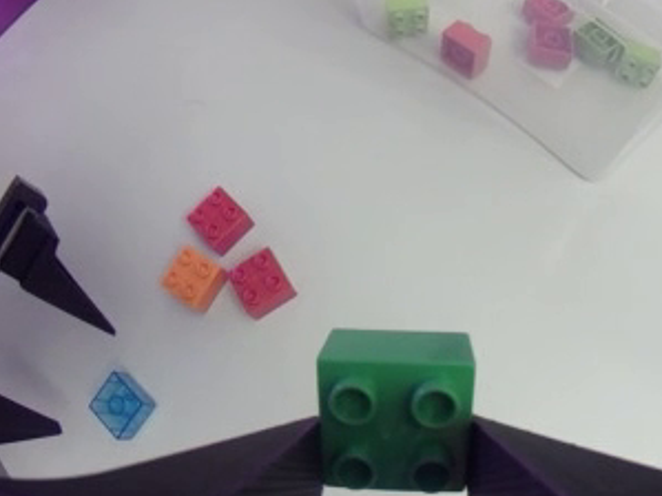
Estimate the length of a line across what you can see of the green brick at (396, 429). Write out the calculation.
True size: about 3.3 cm
Endpoints: (396, 331), (396, 490)
Size in the image = 490 - 331 = 159 px
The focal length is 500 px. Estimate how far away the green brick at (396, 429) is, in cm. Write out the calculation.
Distance from the camera = focal length * true size / size in the image = 500 * 3.3 / 159 = 10.4 cm
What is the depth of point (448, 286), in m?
0.315
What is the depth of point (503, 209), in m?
0.328
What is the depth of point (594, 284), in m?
0.315
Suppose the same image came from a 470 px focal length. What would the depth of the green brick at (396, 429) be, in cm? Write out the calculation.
Distance from the camera = focal length * true size / size in the image = 470 * 3.3 / 159 = 9.8 cm
